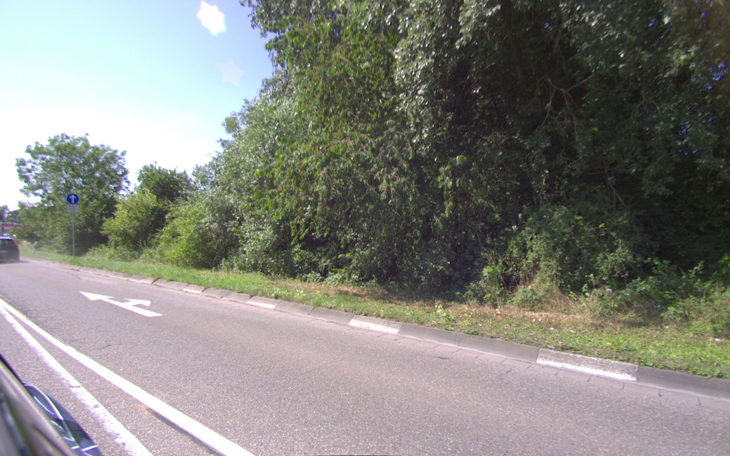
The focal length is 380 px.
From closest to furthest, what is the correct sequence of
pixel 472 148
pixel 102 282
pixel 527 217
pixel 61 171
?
pixel 527 217 → pixel 472 148 → pixel 102 282 → pixel 61 171

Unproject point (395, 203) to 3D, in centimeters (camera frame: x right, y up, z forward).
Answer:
(84, 54, 887)

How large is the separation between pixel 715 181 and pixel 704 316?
4.65 m

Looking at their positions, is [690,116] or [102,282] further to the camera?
[102,282]

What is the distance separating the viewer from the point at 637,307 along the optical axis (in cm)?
711

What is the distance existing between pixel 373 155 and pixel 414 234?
229cm

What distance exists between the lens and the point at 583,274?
7779mm

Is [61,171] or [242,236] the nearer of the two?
[242,236]

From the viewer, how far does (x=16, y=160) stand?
30.7m

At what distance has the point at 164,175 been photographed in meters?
37.5

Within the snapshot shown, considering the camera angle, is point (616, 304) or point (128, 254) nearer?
point (616, 304)

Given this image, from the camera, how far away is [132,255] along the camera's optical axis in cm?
2089

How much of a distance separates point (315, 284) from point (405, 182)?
4.38 m

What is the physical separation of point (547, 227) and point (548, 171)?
187 cm

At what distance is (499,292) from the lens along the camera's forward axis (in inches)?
323

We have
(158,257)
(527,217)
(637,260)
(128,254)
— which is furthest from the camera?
(128,254)

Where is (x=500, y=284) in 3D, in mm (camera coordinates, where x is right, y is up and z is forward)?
(3051, -1200, 8169)

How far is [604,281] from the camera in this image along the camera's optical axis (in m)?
7.61

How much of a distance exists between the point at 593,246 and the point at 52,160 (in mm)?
41220

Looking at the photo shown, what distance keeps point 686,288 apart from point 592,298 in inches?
59.0

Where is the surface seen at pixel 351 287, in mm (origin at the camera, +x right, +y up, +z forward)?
(-208, -1688, 10819)

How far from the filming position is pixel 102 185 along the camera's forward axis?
33.0 m

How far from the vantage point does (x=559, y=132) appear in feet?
29.1
